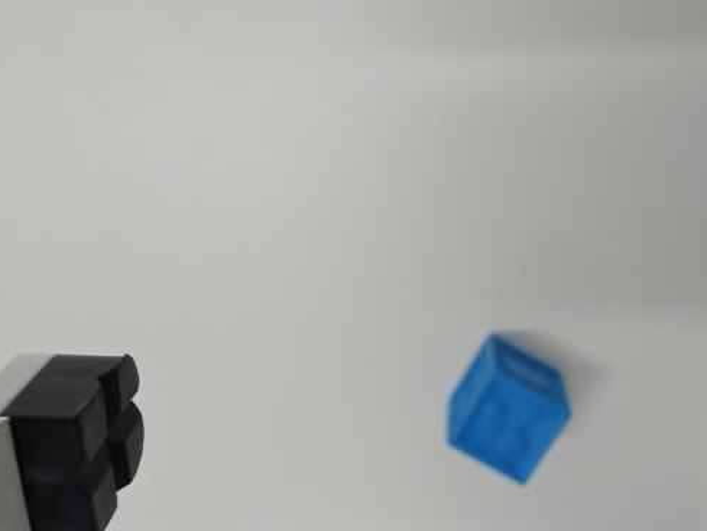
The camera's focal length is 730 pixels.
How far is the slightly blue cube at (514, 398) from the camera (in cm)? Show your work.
Physical size ~ 6.9 cm
Opposite edges: (480, 461), (536, 360)
Size in the image = sqrt((536 - 480)**2 + (461 - 360)**2) = 115 px
Depth = focal length * physical size / size in the image = 730 * 6.9 / 115 = 43.8 cm
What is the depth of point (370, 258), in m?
0.460
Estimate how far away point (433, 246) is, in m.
0.457
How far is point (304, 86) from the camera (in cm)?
44.0
